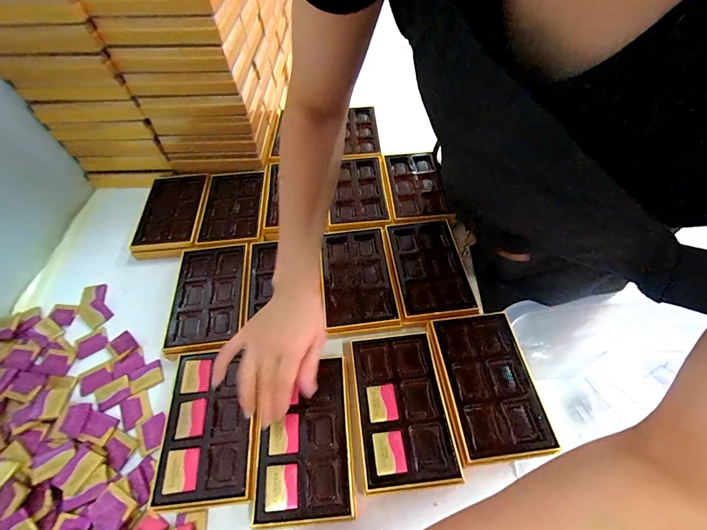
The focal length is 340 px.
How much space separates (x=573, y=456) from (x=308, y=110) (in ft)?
1.33

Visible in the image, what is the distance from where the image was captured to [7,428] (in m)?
0.41

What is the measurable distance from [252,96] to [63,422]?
52.9 cm

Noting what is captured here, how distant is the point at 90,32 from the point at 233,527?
628mm

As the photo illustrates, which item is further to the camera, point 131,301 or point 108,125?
point 108,125

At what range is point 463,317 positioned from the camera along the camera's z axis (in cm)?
45.6

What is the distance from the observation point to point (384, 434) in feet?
1.22

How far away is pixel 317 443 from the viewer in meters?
0.38

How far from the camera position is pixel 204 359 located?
430 mm

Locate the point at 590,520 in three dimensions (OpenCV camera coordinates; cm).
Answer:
(15.5, 16.8, 22.4)

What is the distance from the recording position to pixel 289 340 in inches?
13.85

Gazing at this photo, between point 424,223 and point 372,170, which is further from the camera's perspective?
point 372,170

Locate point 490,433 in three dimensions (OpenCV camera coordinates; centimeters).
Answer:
(15.1, 18.7, 37.7)

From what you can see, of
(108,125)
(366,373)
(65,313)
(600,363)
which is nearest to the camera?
(366,373)

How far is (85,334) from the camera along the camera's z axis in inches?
19.76

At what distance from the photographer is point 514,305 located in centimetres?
51.7

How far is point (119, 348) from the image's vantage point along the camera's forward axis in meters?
0.47

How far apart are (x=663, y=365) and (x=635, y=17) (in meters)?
0.87

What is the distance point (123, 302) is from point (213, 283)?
15.5 cm

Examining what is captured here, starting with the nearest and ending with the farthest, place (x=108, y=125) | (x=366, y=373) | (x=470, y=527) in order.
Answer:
(x=470, y=527) → (x=366, y=373) → (x=108, y=125)

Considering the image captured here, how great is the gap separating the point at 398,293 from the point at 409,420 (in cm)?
16.7

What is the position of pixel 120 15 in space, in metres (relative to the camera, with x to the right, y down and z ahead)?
(-0.323, -0.347, 0.475)
